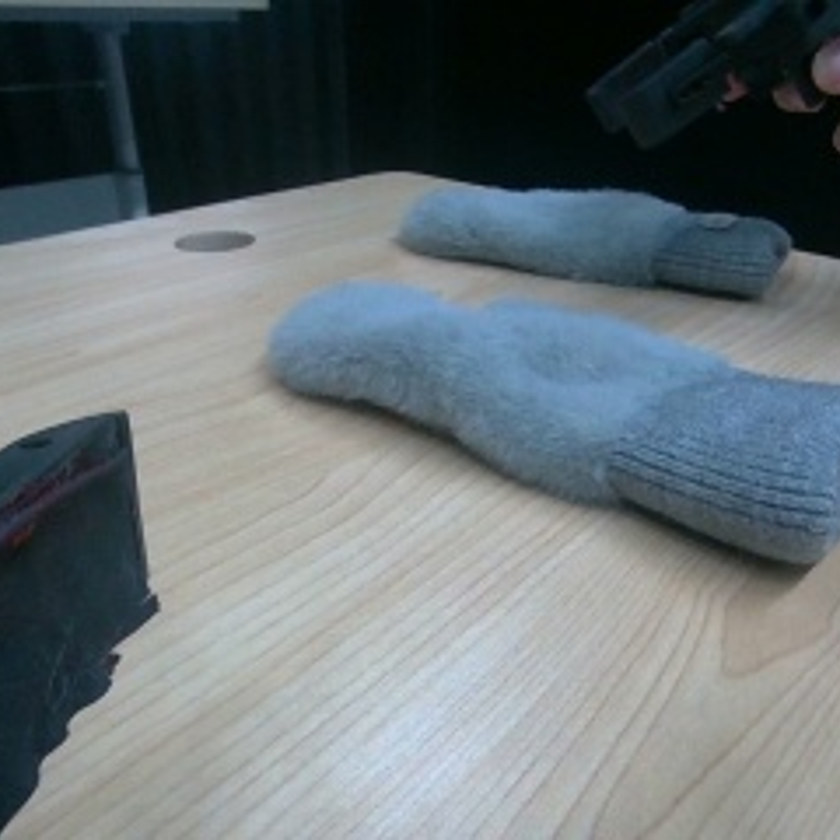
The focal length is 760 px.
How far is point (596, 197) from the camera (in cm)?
44.0
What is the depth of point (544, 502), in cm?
23.5
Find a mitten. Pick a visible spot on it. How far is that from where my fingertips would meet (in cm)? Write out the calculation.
Where the fingertips would meet: at (502, 470), depth ≈ 11.4 cm
Mitten: at (614, 236), depth ≈ 41.2 cm
Forward = object depth - fingertip depth = 41.2 - 11.4 = 29.8 cm
Right of the fingertips ≈ 8.6 cm
Down from the fingertips ≈ -10.8 cm
Straight-line distance = √(forward² + right² + down²) = √(29.8² + 8.6² + (-10.8)²) = 32.8 cm
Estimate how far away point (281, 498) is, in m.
0.23
